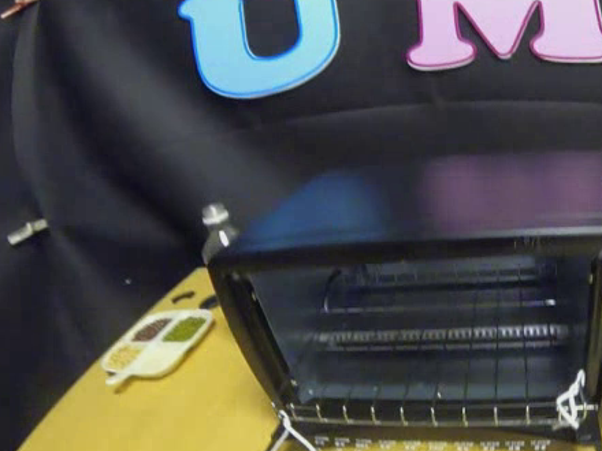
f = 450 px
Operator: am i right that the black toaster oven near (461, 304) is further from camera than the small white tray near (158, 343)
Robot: nope
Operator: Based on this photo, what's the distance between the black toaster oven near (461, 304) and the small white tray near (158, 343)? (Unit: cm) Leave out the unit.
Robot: 39.4
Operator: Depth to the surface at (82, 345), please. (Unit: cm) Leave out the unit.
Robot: 93.1
